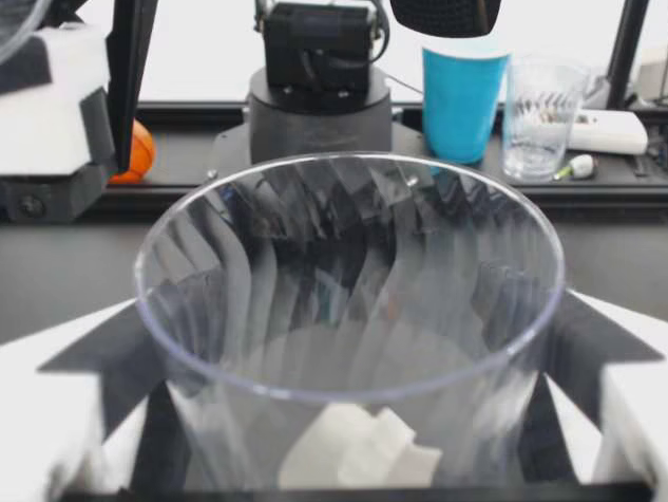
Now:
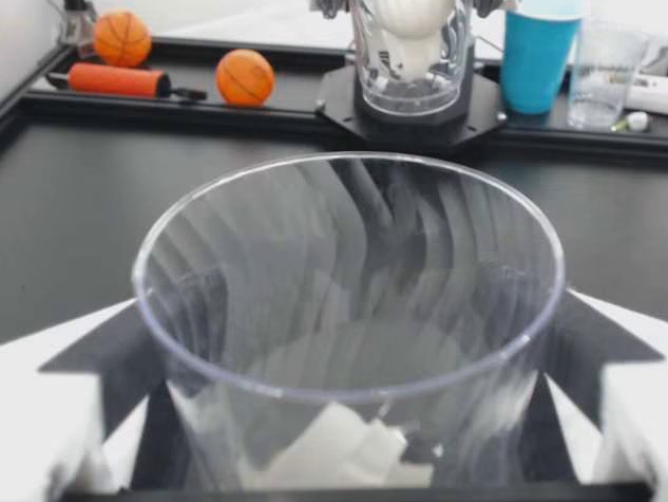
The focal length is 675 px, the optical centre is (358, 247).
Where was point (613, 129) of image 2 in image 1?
[556, 177]
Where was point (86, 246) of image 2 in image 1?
out of view
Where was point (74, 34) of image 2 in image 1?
out of view
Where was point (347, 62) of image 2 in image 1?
[244, 118]
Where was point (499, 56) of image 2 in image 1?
[420, 99]
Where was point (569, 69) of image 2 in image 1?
[501, 108]
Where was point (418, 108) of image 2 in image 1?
hidden
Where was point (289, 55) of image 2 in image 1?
[176, 113]
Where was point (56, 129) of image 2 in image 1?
out of view
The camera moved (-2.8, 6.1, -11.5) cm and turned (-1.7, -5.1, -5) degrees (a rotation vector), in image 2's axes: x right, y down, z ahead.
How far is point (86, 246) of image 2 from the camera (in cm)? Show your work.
Match in image 1: out of view, so can't triangulate
Depth by eye ≈ 54.3 cm
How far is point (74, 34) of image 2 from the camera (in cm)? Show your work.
Match in image 1: out of view, so can't triangulate
Depth by eye ≈ 82.8 cm
